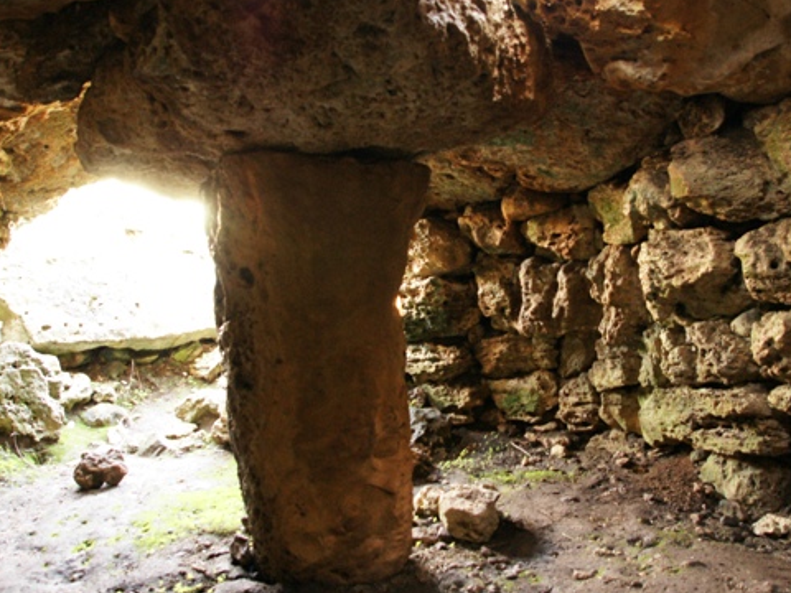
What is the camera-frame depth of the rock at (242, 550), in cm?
252.0
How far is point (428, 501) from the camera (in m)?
2.96
